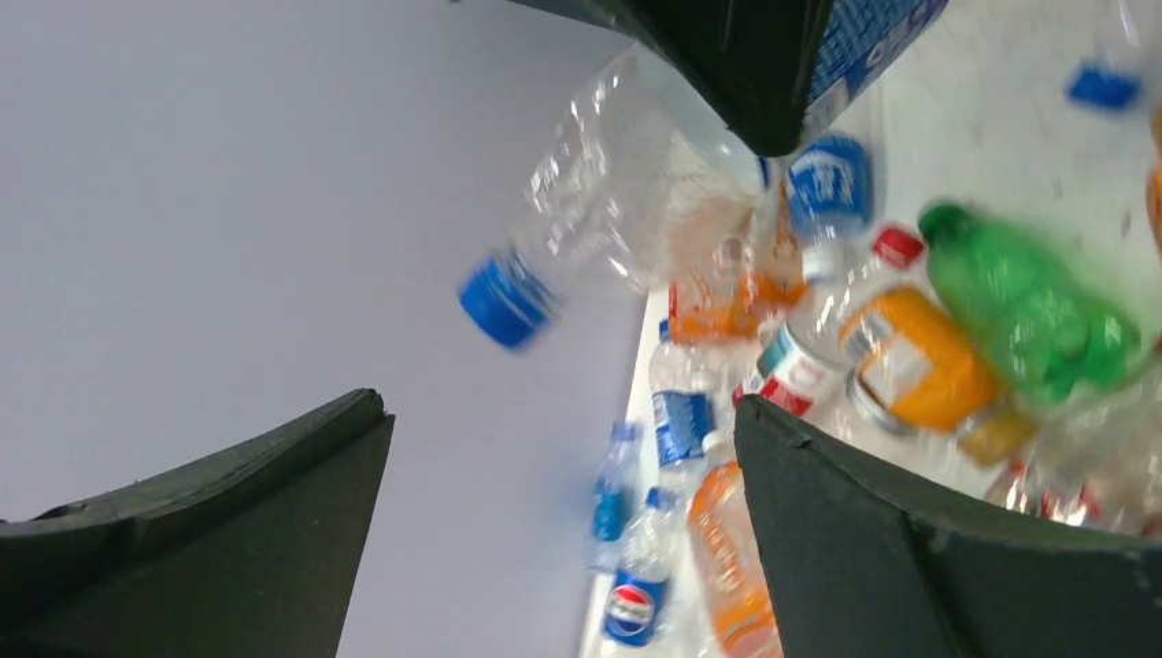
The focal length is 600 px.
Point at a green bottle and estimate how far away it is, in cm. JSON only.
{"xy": [1054, 336], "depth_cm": 28.6}
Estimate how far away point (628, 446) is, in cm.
76.9
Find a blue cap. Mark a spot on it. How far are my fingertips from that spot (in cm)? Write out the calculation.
Where the fingertips would meet: at (557, 404), depth ≈ 14.9 cm
Blue cap: at (502, 294), depth ≈ 19.9 cm
Ahead = object depth − fingertip depth = 19.9 − 14.9 = 5.0 cm
Right of the fingertips ≈ -2.0 cm
Down from the fingertips ≈ -3.1 cm
Straight-line distance = √(ahead² + right² + down²) = √(5.0² + (-2.0)² + (-3.1)²) = 6.2 cm
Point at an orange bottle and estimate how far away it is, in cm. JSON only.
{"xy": [728, 565], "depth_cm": 48.2}
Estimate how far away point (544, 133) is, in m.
0.754
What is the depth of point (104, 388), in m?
0.603
